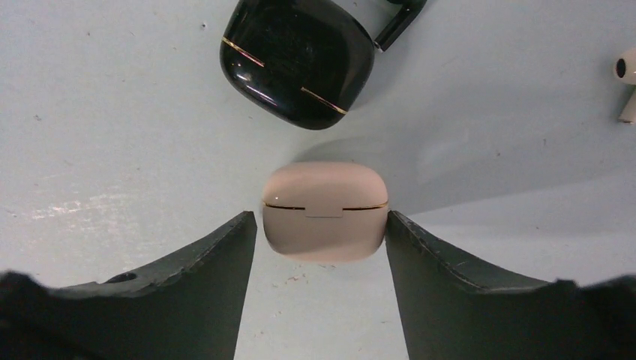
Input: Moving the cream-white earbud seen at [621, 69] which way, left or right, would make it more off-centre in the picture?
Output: right
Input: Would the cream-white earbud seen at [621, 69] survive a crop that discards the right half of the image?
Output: no
